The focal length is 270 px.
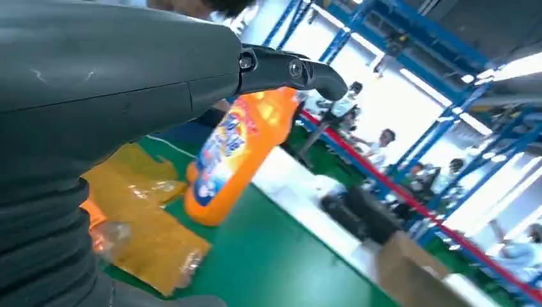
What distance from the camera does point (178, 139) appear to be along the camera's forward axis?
0.639 m

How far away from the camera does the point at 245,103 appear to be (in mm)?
433

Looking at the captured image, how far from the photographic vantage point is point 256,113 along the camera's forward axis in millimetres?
422

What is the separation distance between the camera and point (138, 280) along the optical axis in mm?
312
